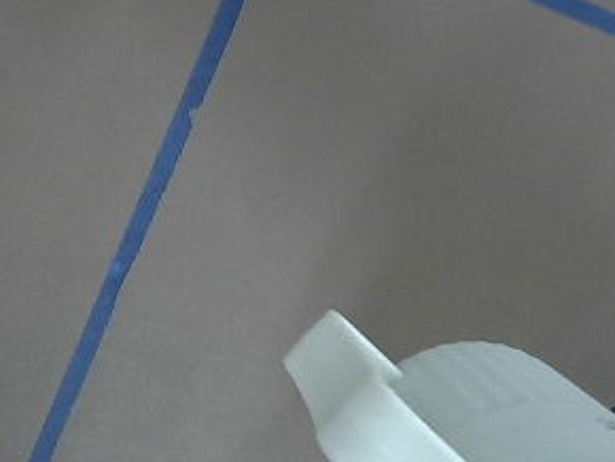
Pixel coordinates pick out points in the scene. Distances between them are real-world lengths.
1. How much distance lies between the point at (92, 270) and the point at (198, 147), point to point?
7.5 centimeters
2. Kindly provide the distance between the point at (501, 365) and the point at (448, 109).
21.2 centimeters
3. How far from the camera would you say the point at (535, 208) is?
49.8 centimeters
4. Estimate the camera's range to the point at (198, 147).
43.3 centimeters
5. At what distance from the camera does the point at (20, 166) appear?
41.6 centimeters
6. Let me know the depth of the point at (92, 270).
44.9 centimeters
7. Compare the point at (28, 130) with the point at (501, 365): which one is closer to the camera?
The point at (501, 365)
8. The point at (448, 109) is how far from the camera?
45.7 centimeters
